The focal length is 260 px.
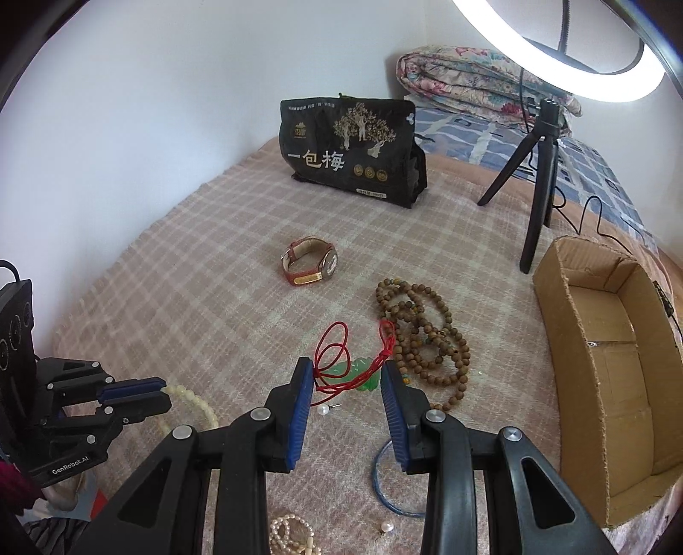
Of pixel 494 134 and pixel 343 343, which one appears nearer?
pixel 343 343

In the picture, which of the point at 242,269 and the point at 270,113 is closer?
the point at 242,269

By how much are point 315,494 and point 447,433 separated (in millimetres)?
134

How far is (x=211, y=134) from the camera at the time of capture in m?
0.434

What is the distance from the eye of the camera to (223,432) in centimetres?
7.3

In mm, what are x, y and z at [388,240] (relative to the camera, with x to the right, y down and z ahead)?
(52, -64, 296)

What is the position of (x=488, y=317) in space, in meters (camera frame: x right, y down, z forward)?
(0.135, 0.020, 0.217)

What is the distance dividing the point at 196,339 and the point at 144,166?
1.269ft

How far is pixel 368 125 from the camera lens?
28.6cm

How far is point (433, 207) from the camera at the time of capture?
1.091 feet

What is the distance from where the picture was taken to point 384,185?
1.072 feet

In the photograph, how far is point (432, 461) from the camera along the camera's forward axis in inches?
2.52

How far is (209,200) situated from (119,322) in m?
0.275

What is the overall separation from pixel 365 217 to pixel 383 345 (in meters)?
0.184

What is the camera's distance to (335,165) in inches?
14.01

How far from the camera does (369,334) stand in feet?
0.729

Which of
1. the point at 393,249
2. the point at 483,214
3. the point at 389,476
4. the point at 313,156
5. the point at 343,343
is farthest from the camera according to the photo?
the point at 313,156

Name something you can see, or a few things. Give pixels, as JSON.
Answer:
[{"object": "cardboard box", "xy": [606, 354]}, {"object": "red cord pendant", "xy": [357, 372]}]
